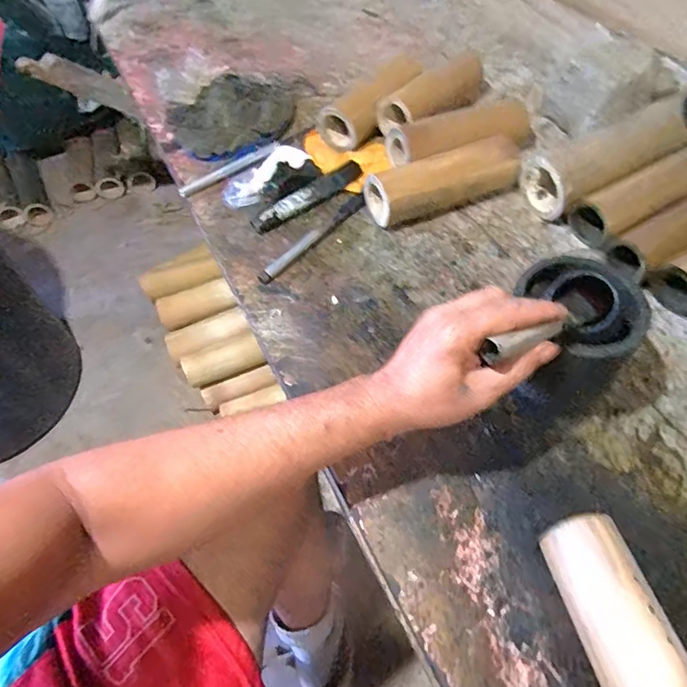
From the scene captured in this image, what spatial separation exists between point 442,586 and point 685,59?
0.811 metres

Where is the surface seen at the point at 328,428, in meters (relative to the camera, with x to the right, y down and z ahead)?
(-0.010, 0.059, 0.352)

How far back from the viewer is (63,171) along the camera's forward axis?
140.4 cm

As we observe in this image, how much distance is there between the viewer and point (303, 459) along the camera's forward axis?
13.89 inches

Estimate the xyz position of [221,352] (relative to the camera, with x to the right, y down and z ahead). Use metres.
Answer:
(-0.239, 0.018, 0.997)

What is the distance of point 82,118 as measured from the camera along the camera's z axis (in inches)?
54.41

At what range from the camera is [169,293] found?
1.144 metres

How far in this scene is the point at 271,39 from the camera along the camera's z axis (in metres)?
0.839

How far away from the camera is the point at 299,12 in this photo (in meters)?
0.863

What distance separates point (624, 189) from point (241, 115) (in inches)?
19.56

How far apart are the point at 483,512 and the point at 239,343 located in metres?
0.694

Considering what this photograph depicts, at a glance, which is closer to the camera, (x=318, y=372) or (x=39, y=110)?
(x=318, y=372)

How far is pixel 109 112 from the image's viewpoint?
138.5cm

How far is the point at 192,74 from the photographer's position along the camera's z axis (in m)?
0.761

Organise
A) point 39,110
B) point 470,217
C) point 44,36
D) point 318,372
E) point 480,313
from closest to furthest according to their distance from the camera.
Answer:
point 480,313
point 318,372
point 470,217
point 44,36
point 39,110

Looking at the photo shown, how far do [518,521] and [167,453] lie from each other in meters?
0.278

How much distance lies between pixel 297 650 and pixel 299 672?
0.084m

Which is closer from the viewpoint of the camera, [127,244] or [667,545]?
[667,545]

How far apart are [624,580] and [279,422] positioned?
0.792 feet

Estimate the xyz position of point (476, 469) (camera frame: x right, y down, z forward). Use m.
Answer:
(0.113, 0.107, 0.431)

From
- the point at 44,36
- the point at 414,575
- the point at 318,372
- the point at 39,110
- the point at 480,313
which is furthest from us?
the point at 39,110

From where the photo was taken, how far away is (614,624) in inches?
12.15

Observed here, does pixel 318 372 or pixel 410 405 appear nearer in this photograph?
pixel 410 405
